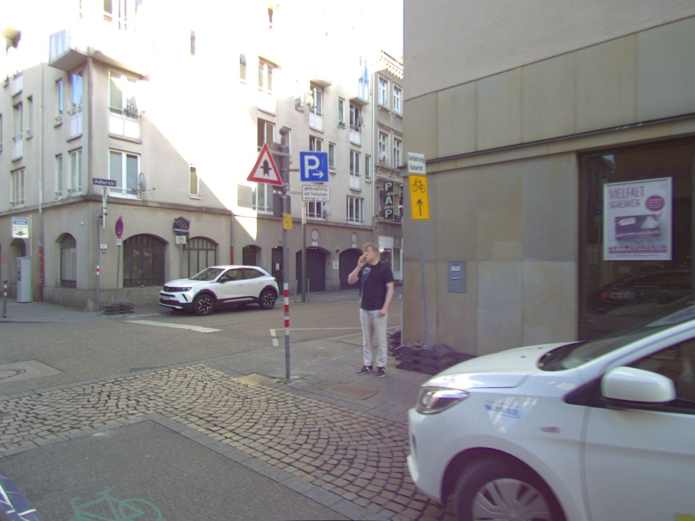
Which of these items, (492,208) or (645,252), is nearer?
(645,252)

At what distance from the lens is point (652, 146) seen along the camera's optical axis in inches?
189

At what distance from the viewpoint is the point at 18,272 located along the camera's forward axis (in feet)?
59.1

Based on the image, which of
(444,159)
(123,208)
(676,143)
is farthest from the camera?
(123,208)

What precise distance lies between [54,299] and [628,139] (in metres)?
17.2

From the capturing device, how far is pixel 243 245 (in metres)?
18.6

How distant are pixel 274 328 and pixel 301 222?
36.5 feet

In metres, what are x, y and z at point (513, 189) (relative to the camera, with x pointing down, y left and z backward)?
(-0.89, -2.15, -5.68)

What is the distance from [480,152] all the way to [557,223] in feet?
4.46

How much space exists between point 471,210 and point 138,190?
41.3ft

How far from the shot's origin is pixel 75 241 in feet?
46.9

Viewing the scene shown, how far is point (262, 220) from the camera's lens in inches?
761

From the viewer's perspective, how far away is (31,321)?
37.9 feet

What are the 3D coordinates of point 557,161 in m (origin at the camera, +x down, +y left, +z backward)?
(-1.17, -2.55, -5.34)

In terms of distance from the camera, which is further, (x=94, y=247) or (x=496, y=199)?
(x=94, y=247)

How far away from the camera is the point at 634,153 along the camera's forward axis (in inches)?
197

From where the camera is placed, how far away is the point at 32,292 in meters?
16.0

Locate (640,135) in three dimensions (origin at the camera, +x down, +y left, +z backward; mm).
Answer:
(-1306, -3152, -4745)

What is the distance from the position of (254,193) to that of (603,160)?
53.2 feet

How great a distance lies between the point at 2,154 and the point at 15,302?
21.4 ft

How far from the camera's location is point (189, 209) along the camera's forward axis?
16409 millimetres

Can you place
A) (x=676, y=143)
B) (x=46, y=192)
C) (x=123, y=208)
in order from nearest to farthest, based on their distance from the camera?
(x=676, y=143), (x=123, y=208), (x=46, y=192)

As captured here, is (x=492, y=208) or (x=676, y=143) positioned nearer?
(x=676, y=143)
